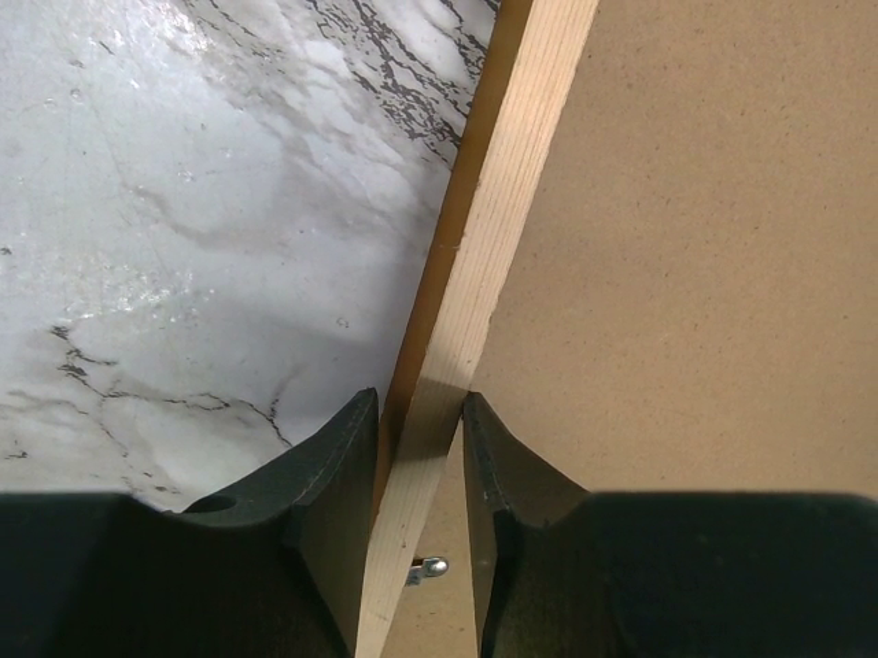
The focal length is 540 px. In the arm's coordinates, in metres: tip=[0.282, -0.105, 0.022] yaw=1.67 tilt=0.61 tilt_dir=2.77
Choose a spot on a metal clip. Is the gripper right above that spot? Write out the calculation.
Metal clip: at (425, 568)
Spot straight below the gripper: (419, 403)
Error right in the image ≈ 0.003 m
Error up in the image ≈ -0.061 m
Image right, in the arm's axes = (cos(yaw), sin(yaw)) = (cos(1.67), sin(1.67)) = (-0.099, 0.995)
Image up, in the arm's axes = (-sin(yaw), cos(yaw)) = (-0.995, -0.099)
Move = error right × image right + error up × image up = 0.003 × (-0.099, 0.995) + (-0.061) × (-0.995, -0.099) = (0.060, 0.009) m
Goal = tip + move = (0.282, -0.105) + (0.060, 0.009) = (0.342, -0.096) m
Distance to move = √(0.060² + 0.009²) = 0.061 m
Lined up (within 0.02 m)? 0.061 ≥ 0.02, so no
